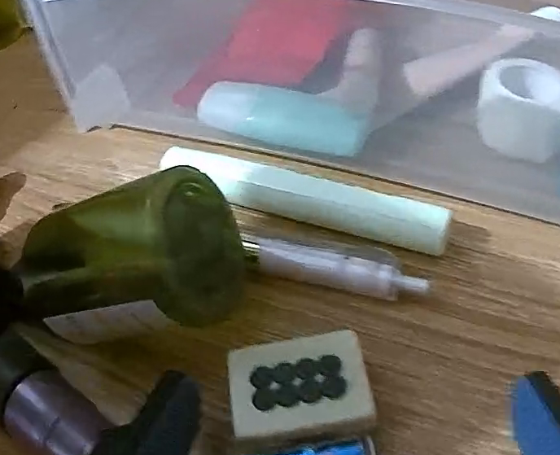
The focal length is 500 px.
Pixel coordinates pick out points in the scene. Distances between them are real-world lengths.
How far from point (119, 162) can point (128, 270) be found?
0.373 feet

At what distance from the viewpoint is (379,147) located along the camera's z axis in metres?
0.169

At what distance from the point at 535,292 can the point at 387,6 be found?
0.313ft

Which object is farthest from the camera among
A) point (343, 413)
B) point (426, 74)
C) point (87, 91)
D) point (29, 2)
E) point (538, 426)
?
point (87, 91)

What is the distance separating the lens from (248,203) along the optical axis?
17.6 centimetres

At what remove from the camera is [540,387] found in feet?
0.306

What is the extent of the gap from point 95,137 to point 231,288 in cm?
14.3

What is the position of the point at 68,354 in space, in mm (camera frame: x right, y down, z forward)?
(-70, 40, 150)

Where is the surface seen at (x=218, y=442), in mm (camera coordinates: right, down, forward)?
(-18, 56, 124)

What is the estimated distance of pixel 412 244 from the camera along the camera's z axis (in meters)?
0.150

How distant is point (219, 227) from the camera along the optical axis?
0.125m

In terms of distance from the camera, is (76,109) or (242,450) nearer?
(242,450)

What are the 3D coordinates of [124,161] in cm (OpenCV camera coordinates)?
(-6.9, -2.9, 21.3)

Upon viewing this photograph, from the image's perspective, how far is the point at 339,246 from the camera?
5.97 inches

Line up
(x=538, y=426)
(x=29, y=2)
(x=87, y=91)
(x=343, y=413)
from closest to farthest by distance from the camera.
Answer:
(x=538, y=426) → (x=343, y=413) → (x=29, y=2) → (x=87, y=91)

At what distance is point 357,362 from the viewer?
0.117 m

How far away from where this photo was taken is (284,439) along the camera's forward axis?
0.110 meters

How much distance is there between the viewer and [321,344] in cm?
12.2

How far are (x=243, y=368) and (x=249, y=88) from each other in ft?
0.328

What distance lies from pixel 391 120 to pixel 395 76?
0.017 meters

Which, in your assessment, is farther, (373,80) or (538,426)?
(373,80)

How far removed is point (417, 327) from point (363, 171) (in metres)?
0.067

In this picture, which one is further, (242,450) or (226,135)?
(226,135)
